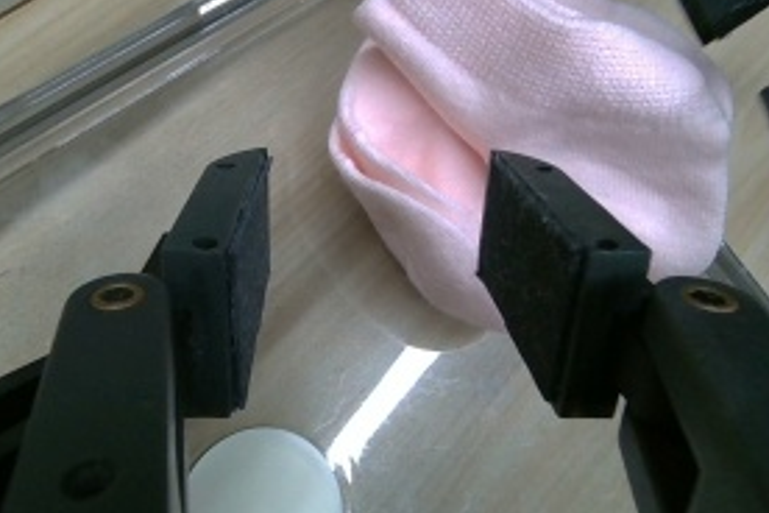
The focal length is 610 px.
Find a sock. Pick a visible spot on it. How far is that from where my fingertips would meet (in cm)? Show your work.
Where the fingertips would meet: pixel (391, 211), depth: about 11.2 cm
Sock: pixel (539, 76), depth: about 11.7 cm
Forward = object depth - fingertip depth = 11.7 - 11.2 = 0.5 cm
Right of the fingertips: about 2.9 cm
Down from the fingertips: about -2.6 cm
Total distance = sqrt(forward^2 + right^2 + down^2) = sqrt(0.5^2 + 2.9^2 + (-2.6)^2) = 3.9 cm
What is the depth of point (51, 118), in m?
0.14
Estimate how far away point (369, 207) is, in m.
0.14
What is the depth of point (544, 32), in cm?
11.2
